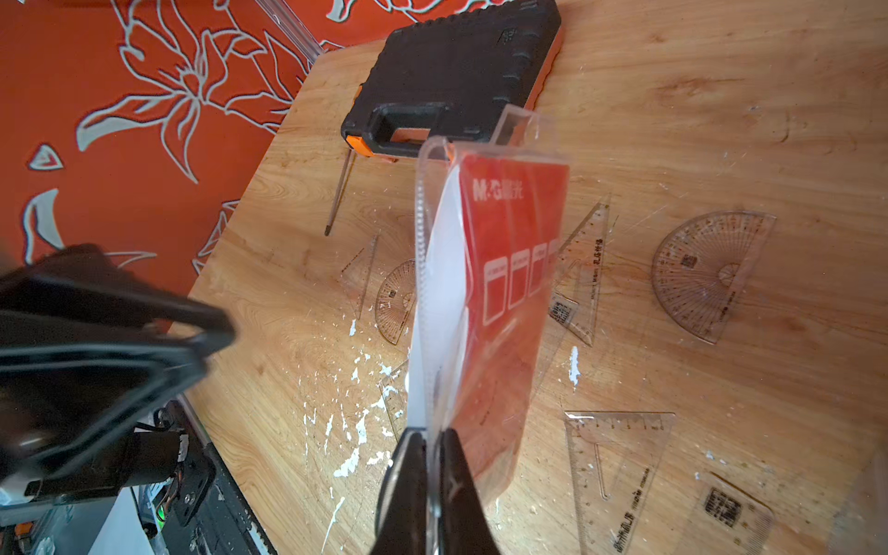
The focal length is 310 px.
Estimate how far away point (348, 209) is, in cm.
48.0
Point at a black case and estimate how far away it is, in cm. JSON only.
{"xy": [458, 66], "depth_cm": 37.3}
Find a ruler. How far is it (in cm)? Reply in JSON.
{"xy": [615, 442], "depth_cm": 22.4}
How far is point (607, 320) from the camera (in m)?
0.254
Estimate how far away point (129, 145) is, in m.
0.577
